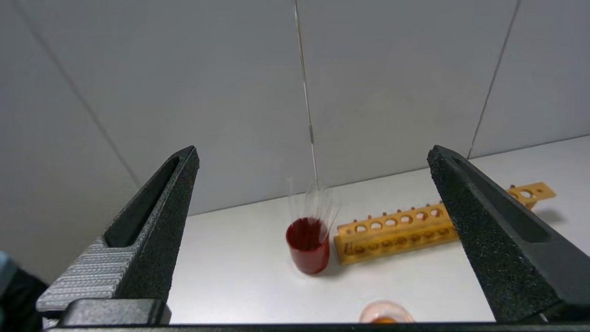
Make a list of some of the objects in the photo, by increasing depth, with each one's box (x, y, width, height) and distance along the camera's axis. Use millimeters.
- yellow test tube rack: [334, 183, 221, 82], 538 mm
- red cup: [286, 218, 44, 56], 601 mm

